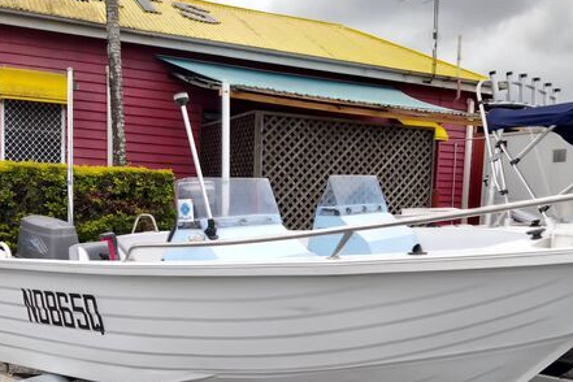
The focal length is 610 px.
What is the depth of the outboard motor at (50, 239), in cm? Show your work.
Edges: (17, 237), (77, 237)
Real size ≈ 37.6 cm
Apparent size = 77 − 17 = 60 px
Depth = focal length × real size ÷ apparent size = 610 × 37.6 ÷ 60 = 382.3 cm
